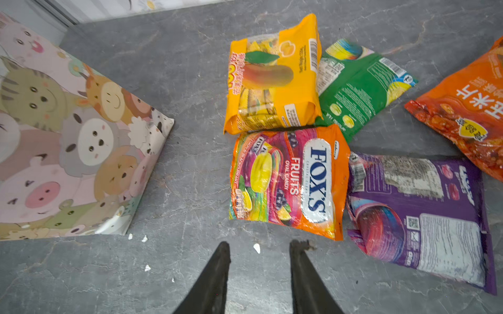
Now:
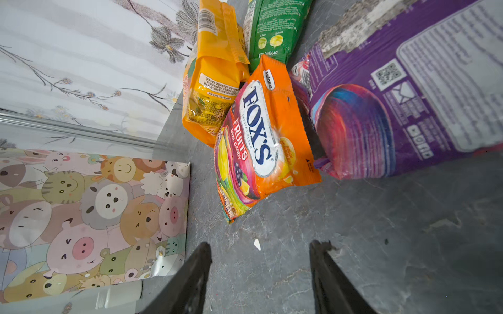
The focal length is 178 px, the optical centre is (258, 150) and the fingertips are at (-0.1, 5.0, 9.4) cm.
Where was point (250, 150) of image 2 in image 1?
[304, 194]
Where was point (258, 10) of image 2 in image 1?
[344, 81]
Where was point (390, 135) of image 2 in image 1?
[401, 250]
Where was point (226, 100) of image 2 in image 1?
[284, 125]
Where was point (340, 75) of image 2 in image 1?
[390, 200]
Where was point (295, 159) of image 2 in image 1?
[336, 221]
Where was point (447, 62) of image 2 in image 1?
[433, 236]
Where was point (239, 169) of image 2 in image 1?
[283, 198]
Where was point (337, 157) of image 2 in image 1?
[370, 242]
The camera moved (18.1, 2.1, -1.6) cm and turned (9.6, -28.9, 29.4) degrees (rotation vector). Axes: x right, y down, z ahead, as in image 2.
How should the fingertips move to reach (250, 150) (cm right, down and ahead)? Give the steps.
Same point in image 1: (304, 194)
Lens distortion: small
Corrected for the turn = (304, 194) rotated by (-9.6, 28.9, -29.4) degrees = (465, 179)
Shift in x = 465 - 250 = 215 px
Pixels from centre = 465 - 258 = 207 px
Depth = (focal length * move right - pixels from centre * move ahead) / shift = (178 * 18.1 - 207 * (-1.6)) / 215 = (3221.8 - (-331.2)) / 215 = 3553 / 215 = 16.5 cm
Right of the camera = (x - centre x) * depth / focal length = (250 - 258) * 16.5 / 178 = -0.7 cm
Down from the camera = (y - centre y) * depth / focal length = (150 - 150) * 16.5 / 178 = 0.0 cm
From the fingertips = (right, down, depth) - fingertips = (-0.7, 0.0, 16.5) - (-0.1, 5.0, 9.4) = (-0.6, -5.0, 7.1) cm
Between the fingers? no
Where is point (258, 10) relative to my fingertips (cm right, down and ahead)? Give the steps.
Same point in image 1: (344, 81)
Lens distortion: small
Corrected for the turn = (344, 81) rotated by (-9.6, 28.9, -29.4) degrees = (420, 23)
Shift in x = 420 - 258 = 162 px
Pixels from centre = 420 - 258 = 162 px
Depth = (focal length * move right - pixels from centre * move ahead) / shift = (178 * 18.1 - 162 * (-1.6)) / 162 = (3221.8 - (-259.2)) / 162 = 3481 / 162 = 21.5 cm
Right of the camera ~ 0.1 cm
Down from the camera ~ -15.9 cm
From the fingertips = (right, down, depth) - fingertips = (0.1, -15.9, 21.5) - (-0.1, 5.0, 9.4) = (0.2, -20.9, 12.1) cm
Between the fingers? no
